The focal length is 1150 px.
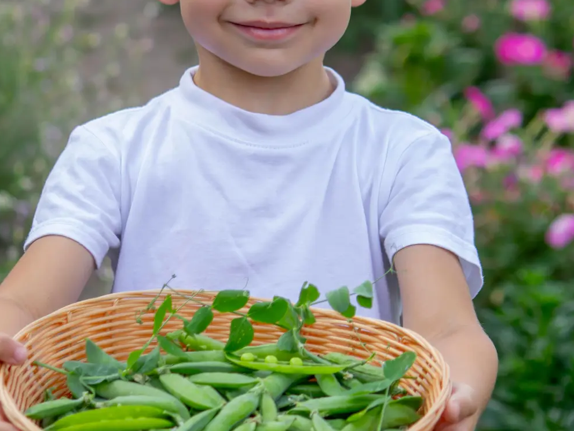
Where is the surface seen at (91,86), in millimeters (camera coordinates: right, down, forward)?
(-897, -590, 5374)

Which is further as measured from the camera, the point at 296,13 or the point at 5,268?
the point at 5,268

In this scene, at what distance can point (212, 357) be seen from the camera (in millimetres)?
1582

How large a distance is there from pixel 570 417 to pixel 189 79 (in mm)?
1442

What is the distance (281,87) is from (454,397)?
0.58 meters

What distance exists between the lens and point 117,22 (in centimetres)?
631

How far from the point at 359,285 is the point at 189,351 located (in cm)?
26

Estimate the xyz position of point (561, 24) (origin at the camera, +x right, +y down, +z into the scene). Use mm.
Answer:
(1215, -848, 5047)

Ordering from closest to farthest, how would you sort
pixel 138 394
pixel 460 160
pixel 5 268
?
pixel 138 394 → pixel 5 268 → pixel 460 160

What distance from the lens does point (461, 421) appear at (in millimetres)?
1450

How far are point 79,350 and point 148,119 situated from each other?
39 cm

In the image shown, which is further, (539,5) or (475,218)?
(539,5)

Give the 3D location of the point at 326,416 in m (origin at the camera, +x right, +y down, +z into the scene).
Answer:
(0.05, 0.26, 1.49)

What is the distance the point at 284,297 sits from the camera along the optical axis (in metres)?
1.68

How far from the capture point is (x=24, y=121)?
178 inches

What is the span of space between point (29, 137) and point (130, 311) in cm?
298

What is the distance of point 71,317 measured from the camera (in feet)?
5.25

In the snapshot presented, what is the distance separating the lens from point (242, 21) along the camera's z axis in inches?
63.9

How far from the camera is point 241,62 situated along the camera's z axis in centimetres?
167

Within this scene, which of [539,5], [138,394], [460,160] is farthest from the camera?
[539,5]

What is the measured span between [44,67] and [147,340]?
130 inches

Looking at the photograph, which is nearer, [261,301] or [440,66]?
[261,301]

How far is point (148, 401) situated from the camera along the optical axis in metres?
1.47
